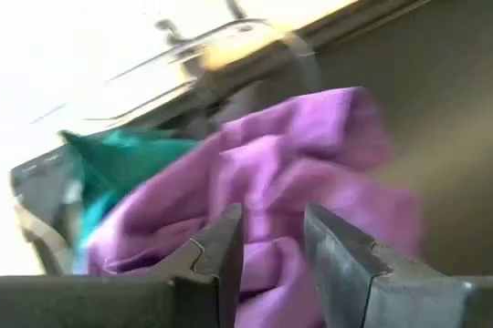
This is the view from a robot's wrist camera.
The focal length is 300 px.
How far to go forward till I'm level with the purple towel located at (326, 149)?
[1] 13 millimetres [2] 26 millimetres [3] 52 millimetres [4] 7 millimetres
[3]
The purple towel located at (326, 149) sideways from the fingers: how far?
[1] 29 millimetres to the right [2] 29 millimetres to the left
[1]
